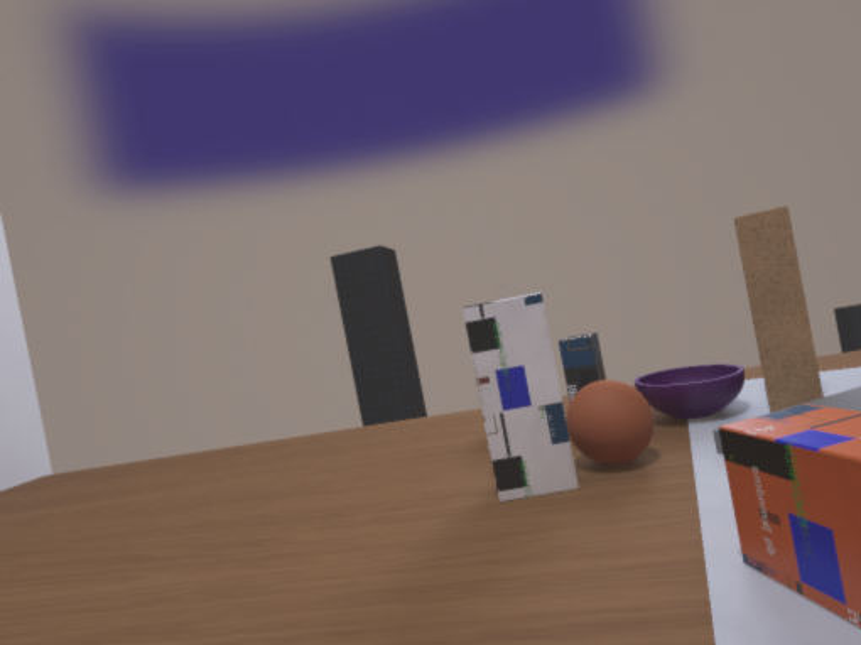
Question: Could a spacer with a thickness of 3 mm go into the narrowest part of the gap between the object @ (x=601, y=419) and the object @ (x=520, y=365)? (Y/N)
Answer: Y.

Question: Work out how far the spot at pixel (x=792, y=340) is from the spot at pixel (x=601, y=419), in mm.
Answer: 165

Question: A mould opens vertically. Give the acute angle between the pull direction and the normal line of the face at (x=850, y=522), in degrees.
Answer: 90

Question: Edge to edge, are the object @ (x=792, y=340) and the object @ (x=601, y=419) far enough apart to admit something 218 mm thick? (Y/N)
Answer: N.

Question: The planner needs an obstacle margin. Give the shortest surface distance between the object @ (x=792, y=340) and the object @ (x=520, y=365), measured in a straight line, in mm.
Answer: 166

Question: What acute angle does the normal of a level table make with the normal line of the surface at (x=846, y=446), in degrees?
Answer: 2

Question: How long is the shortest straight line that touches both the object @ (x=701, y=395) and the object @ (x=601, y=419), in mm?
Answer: 51

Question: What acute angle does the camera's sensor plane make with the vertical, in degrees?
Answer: 0

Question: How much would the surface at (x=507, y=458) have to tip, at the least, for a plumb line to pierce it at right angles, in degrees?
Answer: 90

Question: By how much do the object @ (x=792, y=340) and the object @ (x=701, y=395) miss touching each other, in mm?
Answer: 12

